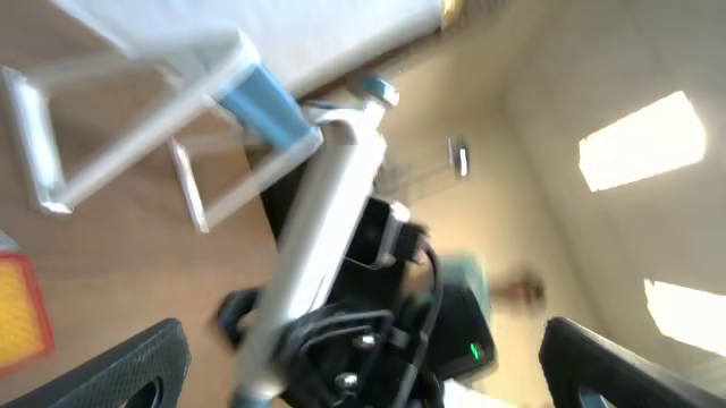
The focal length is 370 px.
### Is pixel (613,105) in excess of 1 m from the lens? (Y/N)
Y.

### What depth would a depth sensor at the camera report for pixel (701,323)? Give it in meters. Number only.
2.62

### Please tell me the depth of pixel (507,192) as seen from the camera. Give it in meters. Number only.
3.95

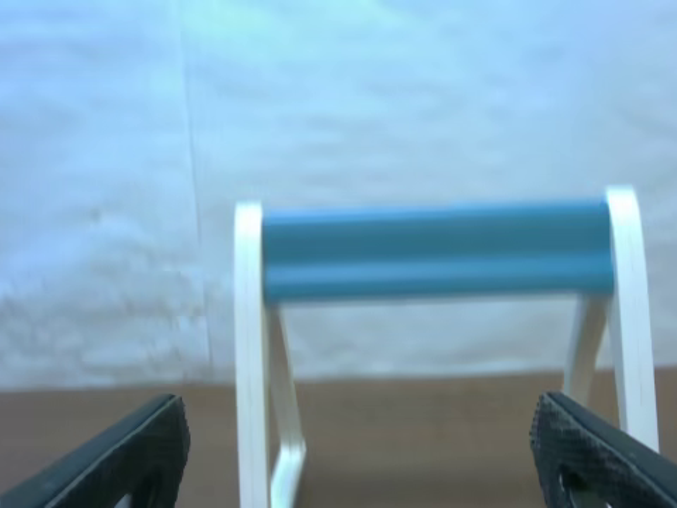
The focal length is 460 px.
### Is pixel (229,301) in excess of 0.4 m from the lens? (Y/N)
Y.

### What depth would a depth sensor at the camera report for pixel (587,138)? Give it in meters. Number only.
0.60

### Please tell me the depth of pixel (140,289) as seen from the camera. Give it in meters. Number only.
0.66

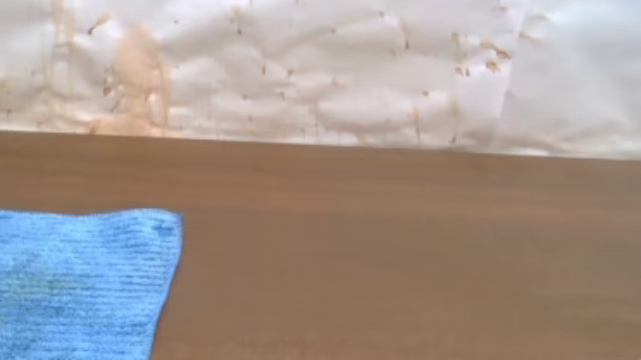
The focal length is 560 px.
### Is pixel (150,204) in excess of 0.28 m from the lens? (Y/N)
Y.

### What depth would a depth sensor at the camera report for pixel (90,83)? Give it in meters. Number only.
0.58

### Please tell me the depth of pixel (440,216) as seen from the camera. Give it in meters. Number only.
0.52

